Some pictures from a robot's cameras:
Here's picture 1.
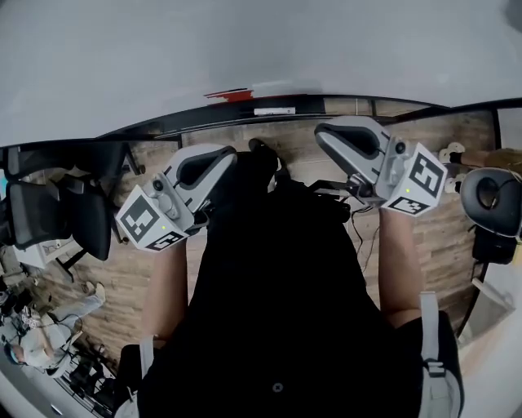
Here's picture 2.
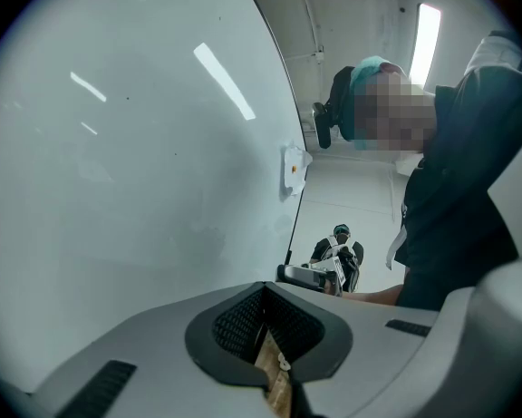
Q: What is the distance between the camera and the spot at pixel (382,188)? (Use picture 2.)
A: ~1.81 m.
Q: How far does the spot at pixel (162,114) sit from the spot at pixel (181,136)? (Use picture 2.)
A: ~0.04 m.
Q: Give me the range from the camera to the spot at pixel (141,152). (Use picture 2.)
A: ~0.13 m.
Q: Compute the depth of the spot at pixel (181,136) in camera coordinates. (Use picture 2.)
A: ~0.18 m.
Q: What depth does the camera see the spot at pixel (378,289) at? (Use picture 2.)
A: ~1.34 m.
